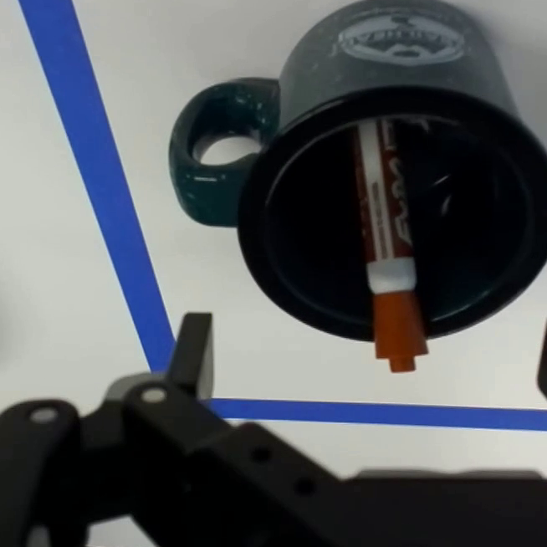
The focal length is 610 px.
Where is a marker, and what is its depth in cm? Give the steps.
Position in the image: (401, 345)
Edge pixels: (365, 249), (412, 242)
Apparent size = √((412 − 365)² + (249 − 242)²) = 48 px
Actual size ≈ 1.7 cm
Depth = focal length × actual size ÷ apparent size = 610 × 1.7 ÷ 48 = 21.6 cm
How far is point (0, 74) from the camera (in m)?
0.28
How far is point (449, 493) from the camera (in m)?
0.09
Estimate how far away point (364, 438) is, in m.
0.44
